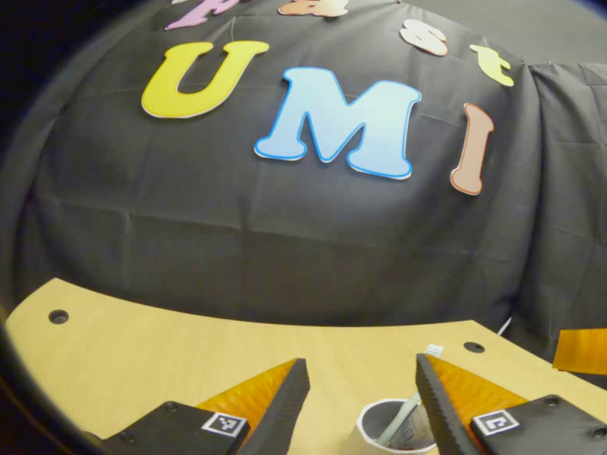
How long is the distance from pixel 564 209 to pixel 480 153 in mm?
372

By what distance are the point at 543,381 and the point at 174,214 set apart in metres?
0.914

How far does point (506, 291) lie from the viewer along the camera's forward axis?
2.073 ft

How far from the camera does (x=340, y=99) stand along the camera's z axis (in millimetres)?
560

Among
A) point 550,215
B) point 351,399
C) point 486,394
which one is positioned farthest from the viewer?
point 550,215

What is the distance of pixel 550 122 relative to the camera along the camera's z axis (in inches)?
21.05

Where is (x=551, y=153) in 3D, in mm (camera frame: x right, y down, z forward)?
(854, -346, 533)

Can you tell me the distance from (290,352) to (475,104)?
38.24 inches

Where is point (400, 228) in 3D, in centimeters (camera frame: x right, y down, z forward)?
(24.9, 0.1, 61.9)

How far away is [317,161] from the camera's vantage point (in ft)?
1.882

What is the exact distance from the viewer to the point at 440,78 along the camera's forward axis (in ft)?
1.927

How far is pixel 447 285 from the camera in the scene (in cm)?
64.7

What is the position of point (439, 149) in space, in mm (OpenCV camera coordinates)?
(370, -264, 609)

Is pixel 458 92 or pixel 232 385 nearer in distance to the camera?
pixel 232 385

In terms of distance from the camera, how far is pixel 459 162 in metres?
0.614

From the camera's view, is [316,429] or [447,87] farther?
[447,87]

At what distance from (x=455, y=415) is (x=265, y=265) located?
1.795 ft

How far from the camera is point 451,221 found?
2.092 feet

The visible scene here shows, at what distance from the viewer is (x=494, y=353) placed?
1.254 feet

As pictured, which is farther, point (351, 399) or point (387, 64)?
point (387, 64)

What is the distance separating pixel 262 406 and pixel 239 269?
0.509 meters

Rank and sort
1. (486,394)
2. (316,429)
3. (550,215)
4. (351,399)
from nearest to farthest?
1. (486,394)
2. (316,429)
3. (351,399)
4. (550,215)

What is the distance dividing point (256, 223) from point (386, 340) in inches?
16.35
